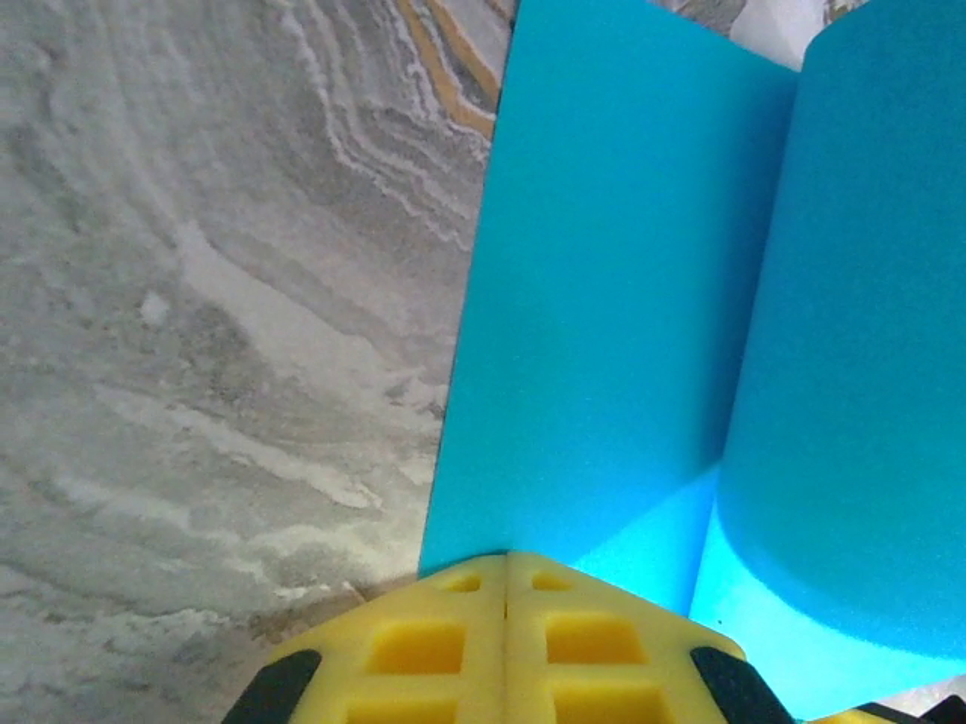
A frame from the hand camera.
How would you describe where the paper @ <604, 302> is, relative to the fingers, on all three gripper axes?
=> 1.4 cm to the right, 4.4 cm up and 0.8 cm forward
